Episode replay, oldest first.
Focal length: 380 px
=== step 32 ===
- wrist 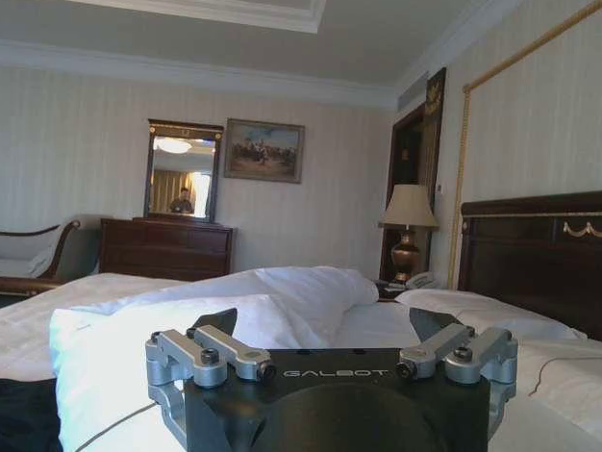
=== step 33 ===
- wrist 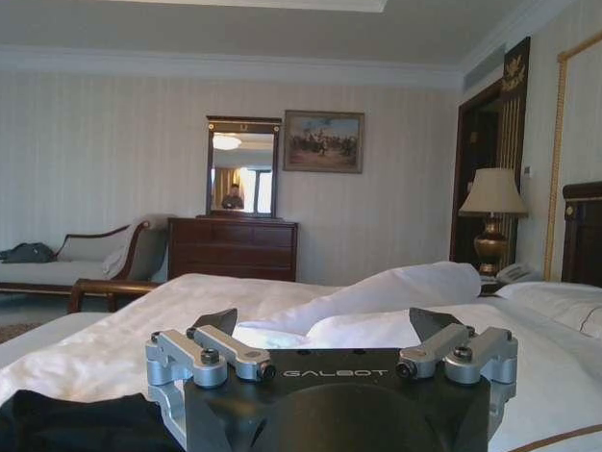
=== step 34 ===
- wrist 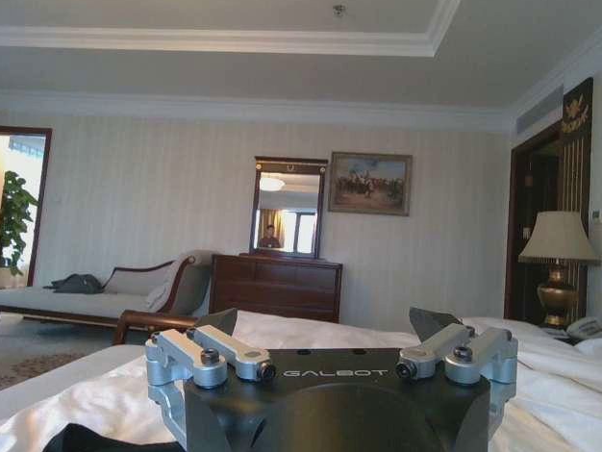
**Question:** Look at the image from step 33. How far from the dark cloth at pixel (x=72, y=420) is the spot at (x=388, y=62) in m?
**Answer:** 3.73 meters

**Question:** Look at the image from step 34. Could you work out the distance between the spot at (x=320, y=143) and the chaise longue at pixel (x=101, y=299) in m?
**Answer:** 2.40 meters

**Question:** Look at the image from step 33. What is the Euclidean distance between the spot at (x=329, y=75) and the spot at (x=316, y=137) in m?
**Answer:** 0.60 meters

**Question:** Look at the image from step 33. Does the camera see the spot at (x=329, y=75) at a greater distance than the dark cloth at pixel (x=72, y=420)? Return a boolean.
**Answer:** true

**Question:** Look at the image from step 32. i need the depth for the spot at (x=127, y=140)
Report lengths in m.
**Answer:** 3.65 meters

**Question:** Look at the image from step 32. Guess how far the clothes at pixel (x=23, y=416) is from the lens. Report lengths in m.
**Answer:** 0.57 meters

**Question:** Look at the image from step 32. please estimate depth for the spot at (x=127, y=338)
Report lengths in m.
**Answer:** 0.53 meters

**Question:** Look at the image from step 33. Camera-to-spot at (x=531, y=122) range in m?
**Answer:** 2.46 meters

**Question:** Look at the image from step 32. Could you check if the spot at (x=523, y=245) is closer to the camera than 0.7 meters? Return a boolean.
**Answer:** false

